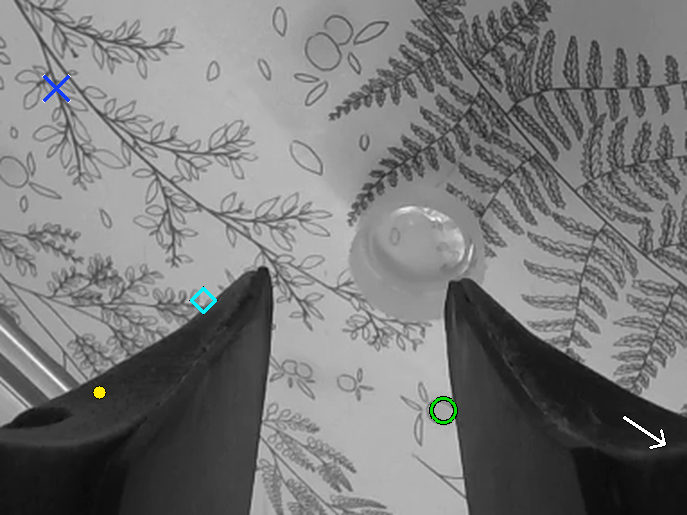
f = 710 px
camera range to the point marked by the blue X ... 17.8 cm.
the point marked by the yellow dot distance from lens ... 8.7 cm.
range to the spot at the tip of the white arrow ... 4.2 cm.
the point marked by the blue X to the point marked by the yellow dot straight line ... 11.7 cm.
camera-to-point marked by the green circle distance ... 20.4 cm.
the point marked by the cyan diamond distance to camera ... 20.1 cm.
